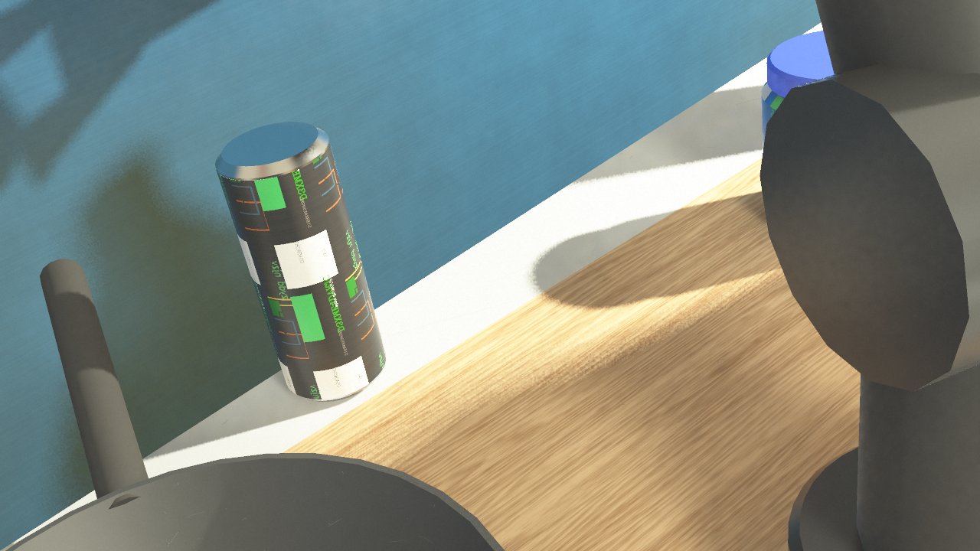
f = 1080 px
closer to camera (pixel <939, 366> vs pixel <586, 542>) = Pixel <939, 366>
range to the can at <303, 259> = 49.5 cm
depth of pixel <21, 9> = 67.7 cm
pixel <785, 513> distance from viewpoint = 43.3 cm
distance from the can at <303, 259> to pixel <586, 542> = 18.0 cm
